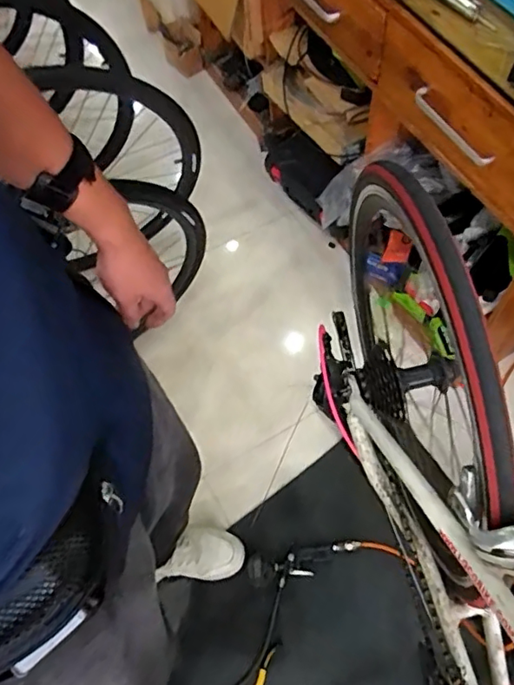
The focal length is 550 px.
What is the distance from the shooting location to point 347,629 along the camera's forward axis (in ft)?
3.82

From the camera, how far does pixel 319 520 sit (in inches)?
51.05

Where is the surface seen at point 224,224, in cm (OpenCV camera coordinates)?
(-9.8, -37.8, 177.6)

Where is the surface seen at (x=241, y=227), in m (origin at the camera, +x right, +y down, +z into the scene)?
(-0.042, -0.366, 1.764)

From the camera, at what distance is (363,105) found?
131.1 cm

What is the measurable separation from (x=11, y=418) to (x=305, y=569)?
107.9 cm

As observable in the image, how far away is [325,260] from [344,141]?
41.7 cm

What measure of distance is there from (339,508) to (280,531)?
14.9cm

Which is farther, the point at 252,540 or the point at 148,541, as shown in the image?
the point at 252,540

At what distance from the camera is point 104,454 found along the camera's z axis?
1.359 ft

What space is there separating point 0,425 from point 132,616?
15.95 inches

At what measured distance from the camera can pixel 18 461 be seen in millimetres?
309

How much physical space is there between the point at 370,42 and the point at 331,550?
1.09 metres

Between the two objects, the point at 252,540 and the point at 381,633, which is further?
the point at 252,540

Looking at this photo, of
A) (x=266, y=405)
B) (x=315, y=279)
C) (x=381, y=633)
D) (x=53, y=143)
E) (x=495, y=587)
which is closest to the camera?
(x=495, y=587)

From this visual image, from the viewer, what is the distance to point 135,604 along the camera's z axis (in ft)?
2.01

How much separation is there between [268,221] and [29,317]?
1521 mm

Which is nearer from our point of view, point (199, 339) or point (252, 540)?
point (252, 540)

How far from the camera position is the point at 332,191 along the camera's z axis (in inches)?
53.70

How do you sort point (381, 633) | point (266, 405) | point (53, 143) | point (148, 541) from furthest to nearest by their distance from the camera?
point (266, 405)
point (381, 633)
point (148, 541)
point (53, 143)

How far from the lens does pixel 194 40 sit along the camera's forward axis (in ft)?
6.70

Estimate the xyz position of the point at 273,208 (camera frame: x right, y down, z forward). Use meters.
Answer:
(0.057, -0.432, 1.773)

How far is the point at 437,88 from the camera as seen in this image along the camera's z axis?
942 millimetres
